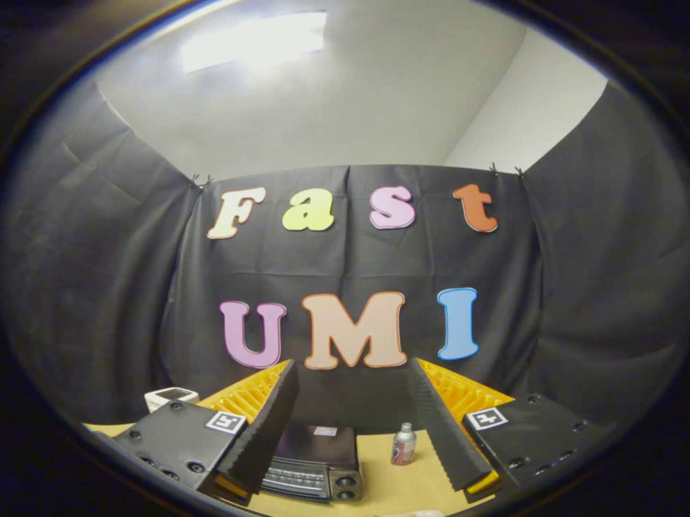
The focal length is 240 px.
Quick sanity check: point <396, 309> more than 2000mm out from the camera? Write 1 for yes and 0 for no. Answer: 0
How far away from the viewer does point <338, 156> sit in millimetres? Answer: 2244mm
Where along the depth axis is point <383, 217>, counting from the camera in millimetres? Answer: 956mm
